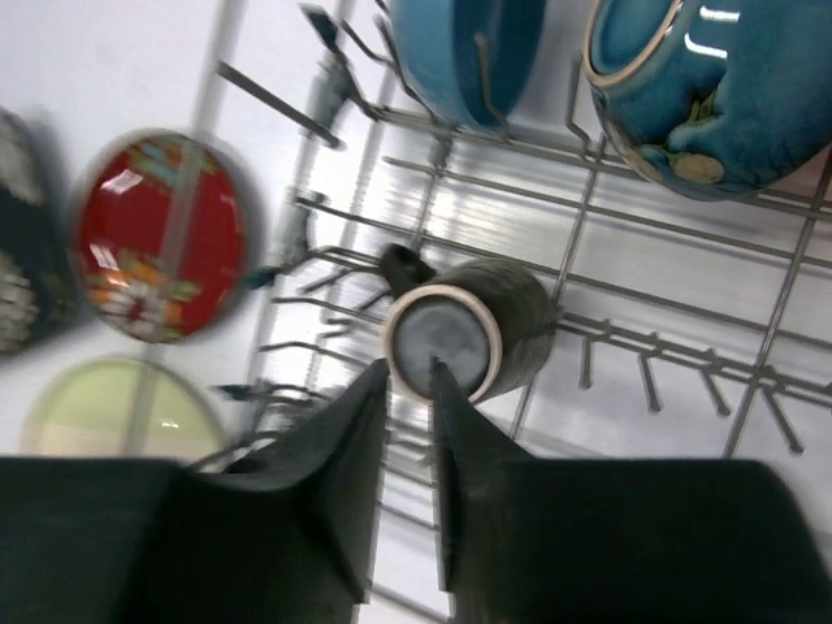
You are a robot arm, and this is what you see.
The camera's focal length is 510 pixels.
lateral delta fingertips to the blue bowl at (462, 52)
(Unit: cm)
Answer: Roughly 1.9 cm right.
Say whether the small brown mug at (476, 341) is less than 6 cm from the pincer tips.
Answer: Yes.
find the forward offset of the blue bowl at (462, 52) from the fingertips along the gripper's axis
(Unit: cm)
Answer: Close to 13.8 cm.
